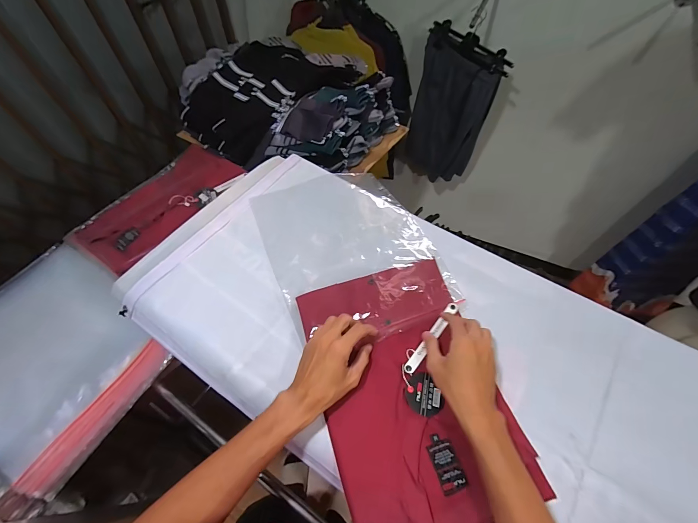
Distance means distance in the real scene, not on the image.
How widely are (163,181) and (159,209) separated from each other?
0.096 m

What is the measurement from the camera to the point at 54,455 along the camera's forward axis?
513mm

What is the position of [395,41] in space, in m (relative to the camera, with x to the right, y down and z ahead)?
(0.179, -0.850, 1.232)

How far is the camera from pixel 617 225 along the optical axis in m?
1.395

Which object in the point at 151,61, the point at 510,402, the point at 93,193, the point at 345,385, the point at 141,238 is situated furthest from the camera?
the point at 93,193

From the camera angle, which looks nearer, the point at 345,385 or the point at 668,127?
the point at 345,385

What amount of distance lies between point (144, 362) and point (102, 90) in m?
1.235

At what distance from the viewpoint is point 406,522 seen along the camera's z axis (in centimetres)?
38.7

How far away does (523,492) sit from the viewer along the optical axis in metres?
0.342

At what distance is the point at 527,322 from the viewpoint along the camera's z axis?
1.786ft

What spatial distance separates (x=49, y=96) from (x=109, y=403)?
1.206 meters

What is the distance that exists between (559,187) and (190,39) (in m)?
1.794

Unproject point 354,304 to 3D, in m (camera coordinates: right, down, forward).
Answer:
(0.010, 0.071, 0.531)

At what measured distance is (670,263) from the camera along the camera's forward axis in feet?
4.077

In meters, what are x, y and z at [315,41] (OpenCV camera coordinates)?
(-0.118, -0.784, 1.139)

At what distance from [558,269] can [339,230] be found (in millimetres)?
1450

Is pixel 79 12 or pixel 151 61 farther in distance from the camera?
pixel 151 61

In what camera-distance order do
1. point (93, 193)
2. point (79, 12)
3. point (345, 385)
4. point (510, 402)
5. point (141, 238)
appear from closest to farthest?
point (345, 385)
point (510, 402)
point (141, 238)
point (79, 12)
point (93, 193)

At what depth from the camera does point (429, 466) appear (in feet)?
1.369

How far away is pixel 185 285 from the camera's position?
22.19 inches

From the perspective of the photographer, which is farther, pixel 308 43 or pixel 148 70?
pixel 148 70

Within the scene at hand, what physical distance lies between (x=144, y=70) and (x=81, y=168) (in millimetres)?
496

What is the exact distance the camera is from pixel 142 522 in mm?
335
